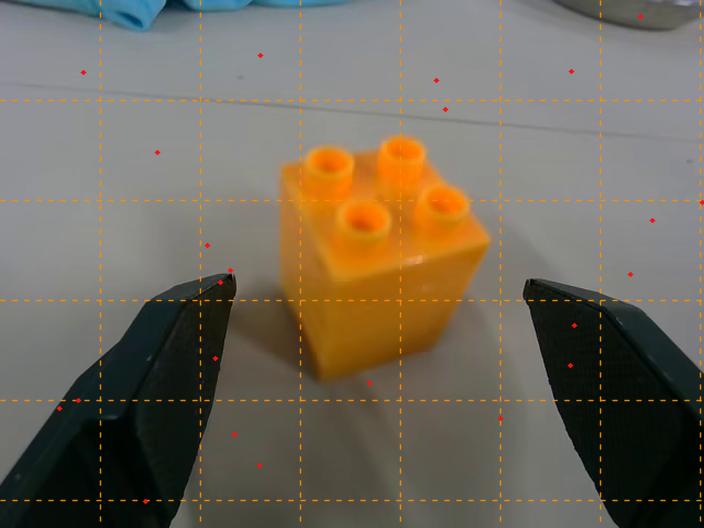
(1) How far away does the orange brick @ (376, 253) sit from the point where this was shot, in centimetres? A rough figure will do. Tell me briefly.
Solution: Looks like 9 centimeters.
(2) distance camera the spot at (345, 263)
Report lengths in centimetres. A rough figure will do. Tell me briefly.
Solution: About 8 centimeters from the camera.
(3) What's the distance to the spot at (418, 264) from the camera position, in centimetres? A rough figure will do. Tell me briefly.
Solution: It's 9 centimeters away.
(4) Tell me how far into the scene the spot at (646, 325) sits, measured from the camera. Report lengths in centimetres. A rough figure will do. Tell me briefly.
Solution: That's 7 centimeters.
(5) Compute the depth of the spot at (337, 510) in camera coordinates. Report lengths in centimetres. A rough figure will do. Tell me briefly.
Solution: Somewhere near 9 centimeters.
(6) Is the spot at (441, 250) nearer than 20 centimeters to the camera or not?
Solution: Yes.
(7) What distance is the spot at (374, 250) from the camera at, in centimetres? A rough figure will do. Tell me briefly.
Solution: The camera is 8 centimeters from the spot at (374, 250).
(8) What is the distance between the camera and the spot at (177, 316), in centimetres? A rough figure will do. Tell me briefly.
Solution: The camera is 7 centimeters from the spot at (177, 316).
